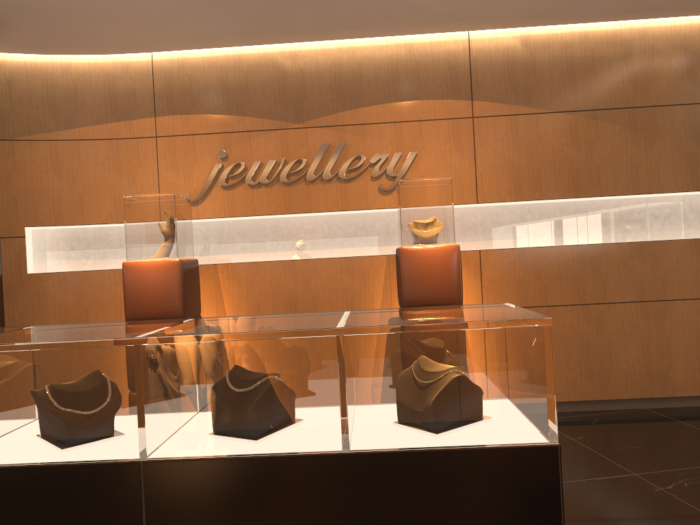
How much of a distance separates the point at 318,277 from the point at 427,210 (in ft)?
4.22

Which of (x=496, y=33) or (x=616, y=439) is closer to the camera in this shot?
(x=616, y=439)

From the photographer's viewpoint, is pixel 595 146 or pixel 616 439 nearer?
pixel 616 439

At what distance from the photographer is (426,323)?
180cm

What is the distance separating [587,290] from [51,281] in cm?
464

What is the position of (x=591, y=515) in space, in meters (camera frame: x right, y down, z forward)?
(1.29, 1.34, 3.23)

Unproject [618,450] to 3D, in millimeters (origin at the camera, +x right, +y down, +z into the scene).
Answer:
(1864, 1309, 4213)

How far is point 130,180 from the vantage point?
17.6ft

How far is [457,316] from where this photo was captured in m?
1.94

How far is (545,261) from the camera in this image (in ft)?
17.2

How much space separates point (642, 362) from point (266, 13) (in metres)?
4.22

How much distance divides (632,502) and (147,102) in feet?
15.7

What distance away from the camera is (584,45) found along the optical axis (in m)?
5.21

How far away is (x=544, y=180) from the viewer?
17.1ft

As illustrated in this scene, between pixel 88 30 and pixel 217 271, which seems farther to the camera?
pixel 217 271

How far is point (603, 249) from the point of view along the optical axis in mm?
5208

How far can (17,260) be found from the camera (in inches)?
204

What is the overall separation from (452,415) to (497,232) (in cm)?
366

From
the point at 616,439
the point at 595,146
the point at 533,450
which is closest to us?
the point at 533,450

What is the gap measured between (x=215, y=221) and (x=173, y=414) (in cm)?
367

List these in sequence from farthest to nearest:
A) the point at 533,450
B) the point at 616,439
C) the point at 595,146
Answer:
the point at 595,146, the point at 616,439, the point at 533,450

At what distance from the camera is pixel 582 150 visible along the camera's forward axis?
205 inches

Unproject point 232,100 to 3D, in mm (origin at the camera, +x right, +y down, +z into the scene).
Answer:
(-1031, -1427, 5330)
